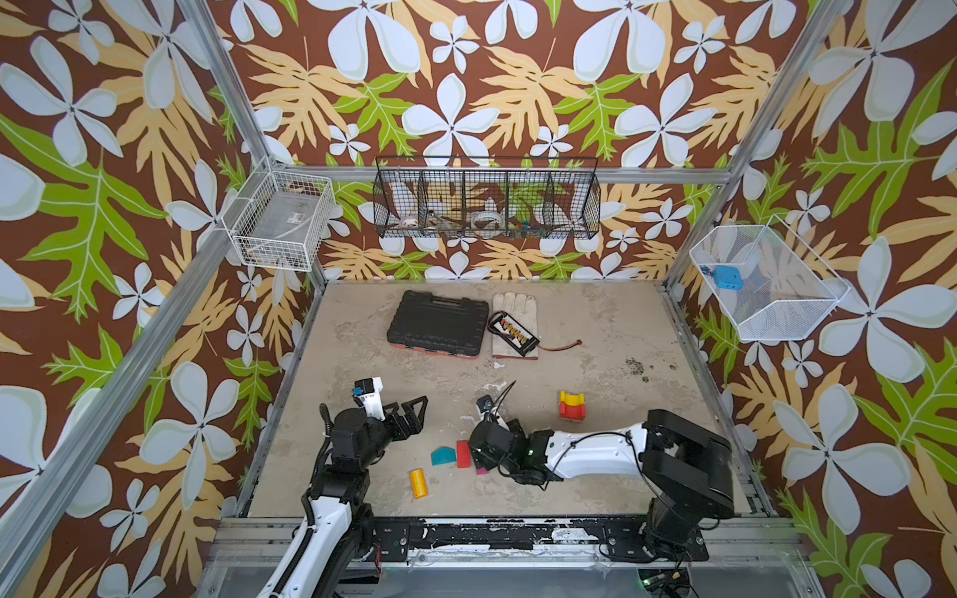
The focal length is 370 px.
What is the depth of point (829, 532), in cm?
69.2
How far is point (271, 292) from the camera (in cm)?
98.3
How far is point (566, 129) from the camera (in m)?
0.873
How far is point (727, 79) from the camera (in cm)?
79.6
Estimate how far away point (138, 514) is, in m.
0.581
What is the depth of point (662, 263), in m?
1.215
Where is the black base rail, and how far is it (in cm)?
(463, 539), 76.3 cm
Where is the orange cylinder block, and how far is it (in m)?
(417, 478), 0.830 m
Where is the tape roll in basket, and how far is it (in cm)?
(487, 220), 100.0 cm
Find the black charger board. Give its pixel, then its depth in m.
(515, 334), 1.056 m
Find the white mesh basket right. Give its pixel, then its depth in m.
(773, 287), 0.827 m
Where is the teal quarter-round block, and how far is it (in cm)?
(439, 456), 86.4 cm
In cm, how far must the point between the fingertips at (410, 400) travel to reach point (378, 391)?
10.6
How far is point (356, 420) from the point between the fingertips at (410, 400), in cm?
19.7
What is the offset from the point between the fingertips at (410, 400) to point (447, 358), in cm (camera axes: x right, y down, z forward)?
6.9, -7.8, 18.8
